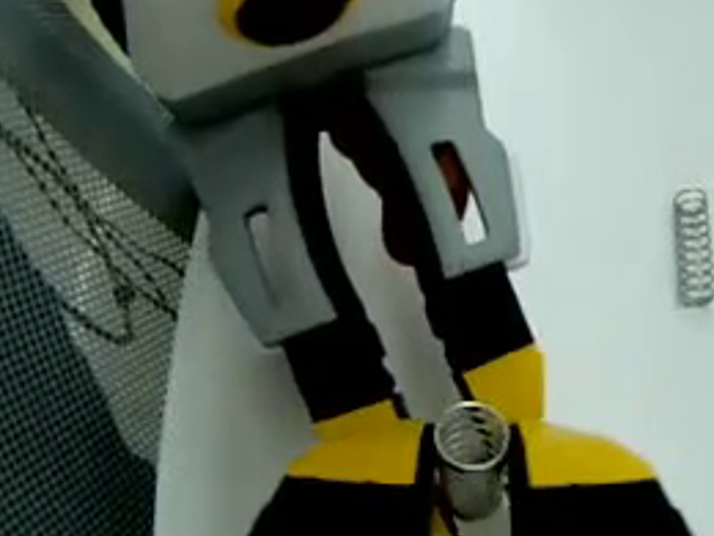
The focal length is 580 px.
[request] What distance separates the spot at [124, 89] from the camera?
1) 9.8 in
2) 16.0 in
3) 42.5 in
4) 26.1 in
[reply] 1)
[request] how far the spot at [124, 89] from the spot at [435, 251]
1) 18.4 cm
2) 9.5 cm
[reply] 1)
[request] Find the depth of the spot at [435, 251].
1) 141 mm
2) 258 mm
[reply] 1)
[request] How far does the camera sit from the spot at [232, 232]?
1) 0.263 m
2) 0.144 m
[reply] 2)
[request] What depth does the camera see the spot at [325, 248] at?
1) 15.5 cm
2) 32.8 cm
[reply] 1)
